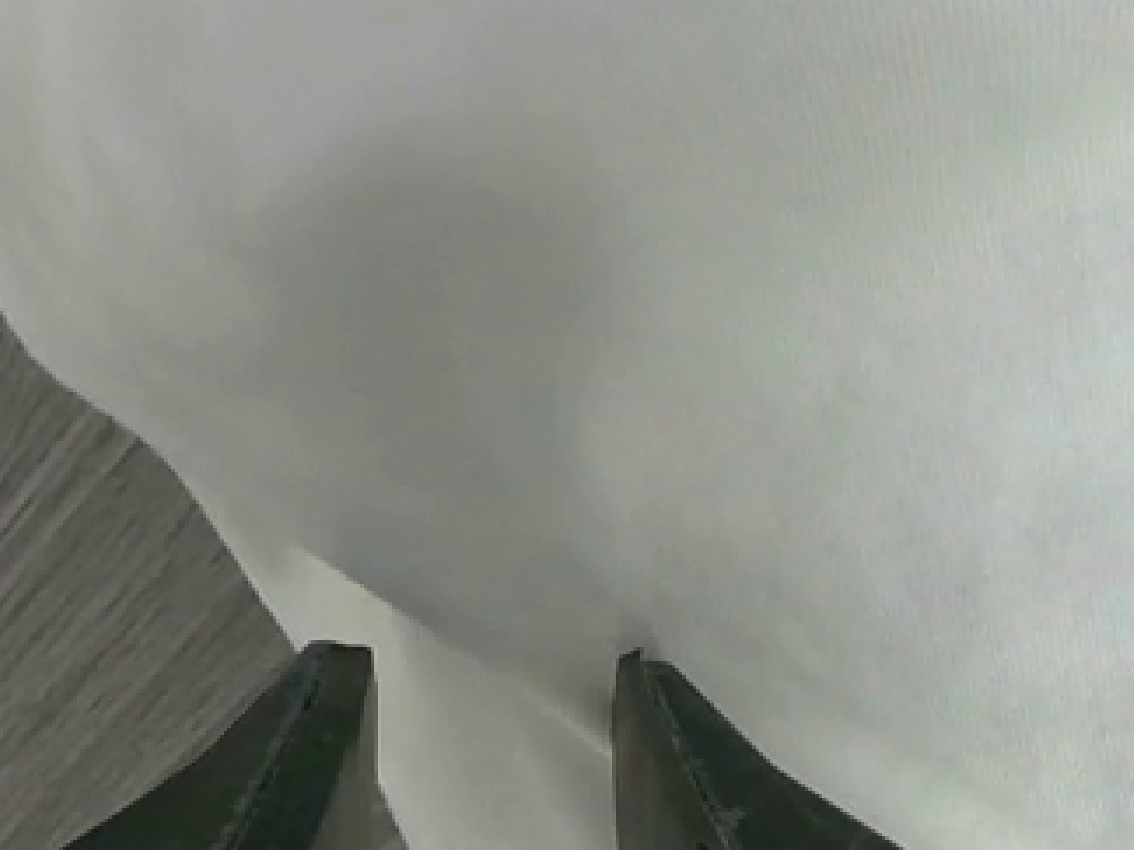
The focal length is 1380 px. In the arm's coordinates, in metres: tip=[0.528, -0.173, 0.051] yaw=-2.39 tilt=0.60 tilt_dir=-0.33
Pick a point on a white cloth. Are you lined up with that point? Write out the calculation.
White cloth: pixel (918, 201)
Spot straight below the gripper: (493, 671)
Gap right in the picture ≈ 0.040 m
Gap up in the picture ≈ 0.053 m
Picture right, in the arm's axes = (cos(yaw), sin(yaw)) = (cos(-2.39), sin(-2.39)) = (-0.731, -0.683)
Picture up, in the arm's axes = (-sin(yaw), cos(yaw)) = (0.683, -0.731)
Move = gap right × picture right + gap up × picture up = 0.040 × (-0.731, -0.683) + 0.053 × (0.683, -0.731) = (0.007, -0.066) m
Target = tip + move = (0.528, -0.173) + (0.007, -0.066) = (0.535, -0.239) m
Length of the move = √(0.007² + (-0.066)²) = 0.066 m
Lined up (within 0.02 m)? 0.066 ≥ 0.02, so no
